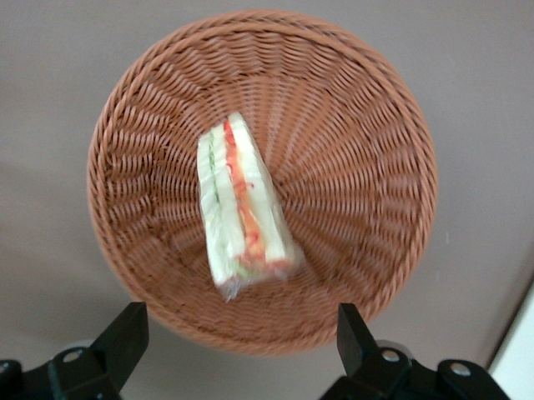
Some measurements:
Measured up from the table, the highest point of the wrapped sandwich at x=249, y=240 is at 13.2 cm.
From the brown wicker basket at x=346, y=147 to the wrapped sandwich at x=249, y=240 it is 14.8 cm.
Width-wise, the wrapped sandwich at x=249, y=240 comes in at 5.5 cm.
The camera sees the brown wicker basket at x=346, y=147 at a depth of 30.0 cm.
